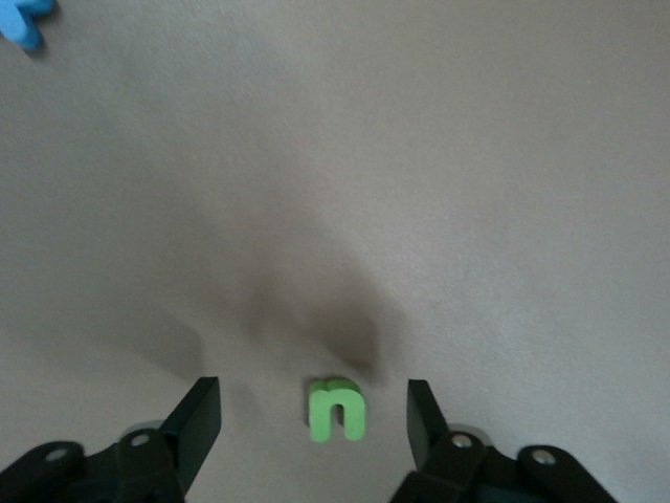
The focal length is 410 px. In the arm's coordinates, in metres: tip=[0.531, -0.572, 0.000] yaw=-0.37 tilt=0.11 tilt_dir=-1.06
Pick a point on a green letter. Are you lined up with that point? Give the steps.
Green letter: pixel (340, 392)
Spot straight below the gripper: (312, 407)
Error right in the picture ≈ 0.012 m
Error up in the picture ≈ 0.006 m
Picture right, in the arm's axes = (cos(yaw), sin(yaw)) = (cos(-0.37), sin(-0.37)) = (0.932, -0.362)
Picture up, in the arm's axes = (-sin(yaw), cos(yaw)) = (0.362, 0.932)
Move = error right × picture right + error up × picture up = 0.012 × (0.932, -0.362) + 0.006 × (0.362, 0.932) = (0.013, 0.001) m
Goal = tip + move = (0.531, -0.572) + (0.013, 0.001) = (0.544, -0.571) m
Length of the move = √(0.013² + 0.001²) = 0.013 m
Lined up (within 0.02 m)? 0.013 < 0.02, so yes
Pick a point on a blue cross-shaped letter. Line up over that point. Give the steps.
Blue cross-shaped letter: pixel (17, 25)
Spot straight below the gripper: (312, 407)
Error right in the picture ≈ -0.093 m
Error up in the picture ≈ 0.142 m
Picture right, in the arm's axes = (cos(yaw), sin(yaw)) = (cos(-0.37), sin(-0.37)) = (0.932, -0.362)
Picture up, in the arm's axes = (-sin(yaw), cos(yaw)) = (0.362, 0.932)
Move = error right × picture right + error up × picture up = -0.093 × (0.932, -0.362) + 0.142 × (0.362, 0.932) = (-0.035, 0.166) m
Goal = tip + move = (0.531, -0.572) + (-0.035, 0.166) = (0.496, -0.406) m
Length of the move = √((-0.035)² + 0.166²) = 0.170 m
Lined up already (within 0.02 m)? 0.170 ≥ 0.02, so no
